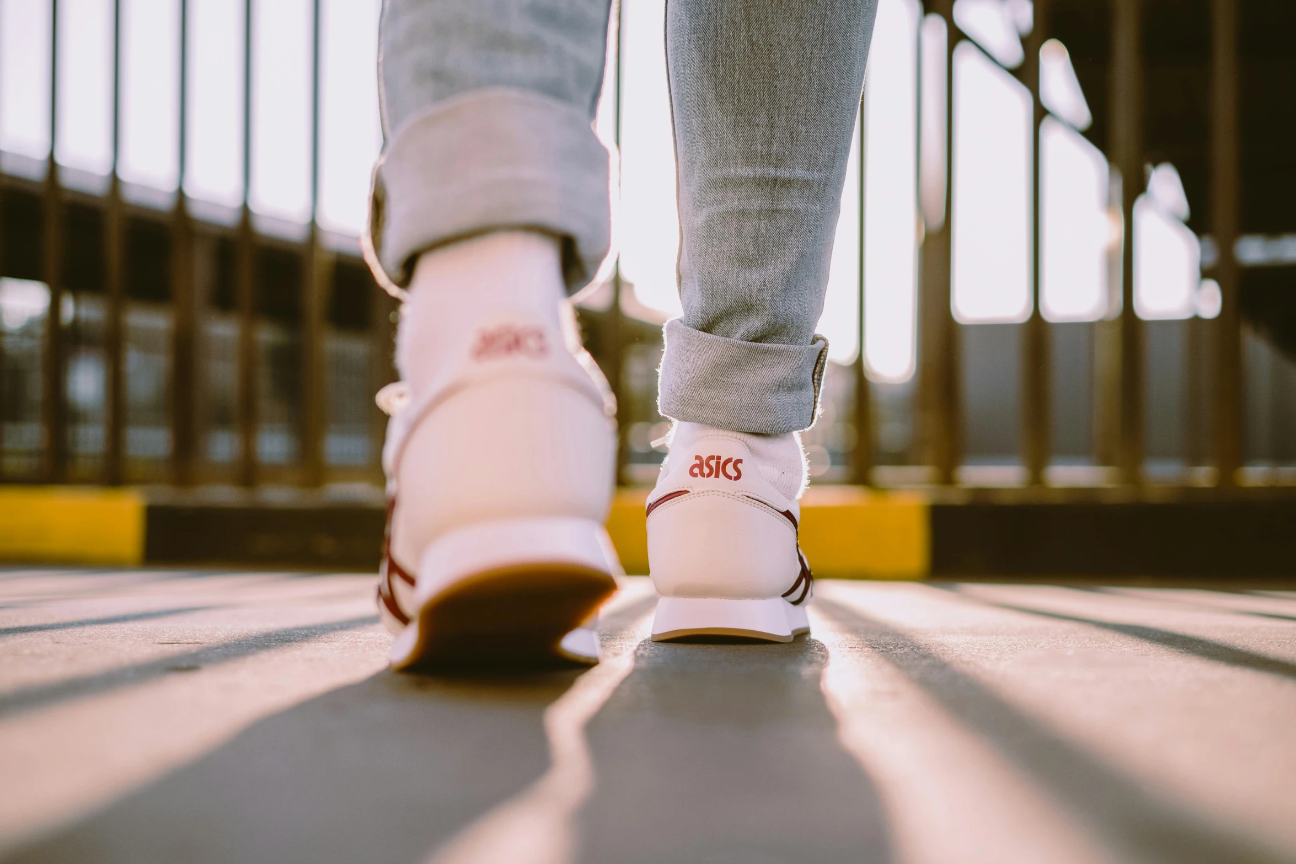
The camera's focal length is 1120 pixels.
true width of the white sneaker located at x=498, y=494 = 97 millimetres
the yellow painted curb located at x=826, y=532 longest dimension = 390 millimetres
the white sneaker located at x=498, y=494 depth (from camera) = 485 millimetres
